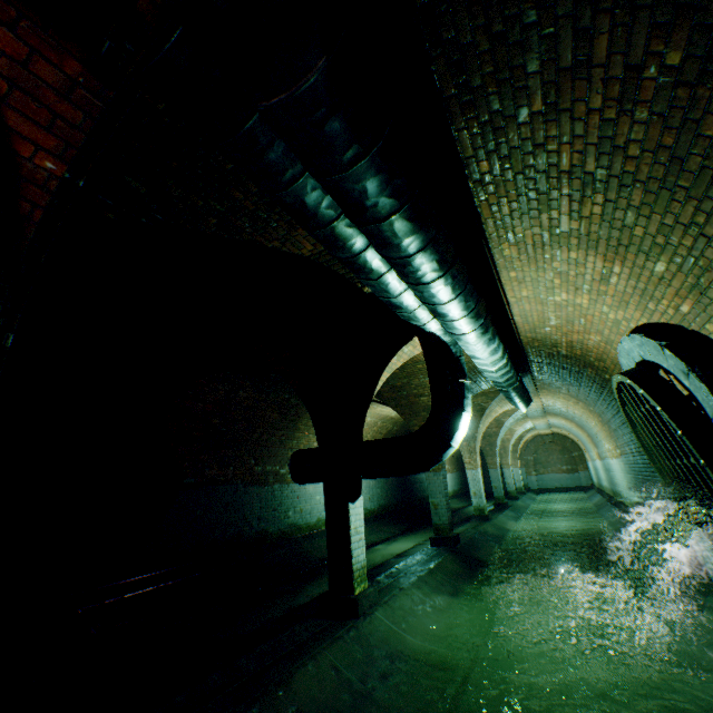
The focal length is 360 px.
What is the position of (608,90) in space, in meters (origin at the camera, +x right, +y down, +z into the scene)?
(1.59, -1.68, 2.25)

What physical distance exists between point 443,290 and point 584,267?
6.93 ft

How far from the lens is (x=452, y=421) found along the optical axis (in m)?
5.28

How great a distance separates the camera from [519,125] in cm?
276

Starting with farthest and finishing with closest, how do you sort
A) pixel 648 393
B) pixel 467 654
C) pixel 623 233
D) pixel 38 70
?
pixel 467 654
pixel 648 393
pixel 623 233
pixel 38 70

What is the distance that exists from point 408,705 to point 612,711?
6.23 feet

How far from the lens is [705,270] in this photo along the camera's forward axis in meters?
2.95

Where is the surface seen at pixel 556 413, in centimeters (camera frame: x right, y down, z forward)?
(1011, 290, 1802)

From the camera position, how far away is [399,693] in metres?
3.58

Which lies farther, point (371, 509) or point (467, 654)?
point (371, 509)

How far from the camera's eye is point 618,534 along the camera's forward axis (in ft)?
33.7

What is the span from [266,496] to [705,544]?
31.3 feet

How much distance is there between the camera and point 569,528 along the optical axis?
13156 millimetres

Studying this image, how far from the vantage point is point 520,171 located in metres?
3.21

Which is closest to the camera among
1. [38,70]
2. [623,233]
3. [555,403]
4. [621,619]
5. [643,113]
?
[38,70]

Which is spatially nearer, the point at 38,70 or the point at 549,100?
the point at 38,70

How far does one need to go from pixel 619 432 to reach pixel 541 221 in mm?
8921

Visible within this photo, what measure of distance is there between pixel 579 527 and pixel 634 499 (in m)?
3.10

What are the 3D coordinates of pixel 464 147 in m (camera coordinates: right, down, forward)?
(0.93, -1.80, 3.07)

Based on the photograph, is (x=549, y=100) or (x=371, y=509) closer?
(x=549, y=100)

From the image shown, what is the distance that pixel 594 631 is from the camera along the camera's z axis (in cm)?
496

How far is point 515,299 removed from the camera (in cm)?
584

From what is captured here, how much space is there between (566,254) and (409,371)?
5.33 metres
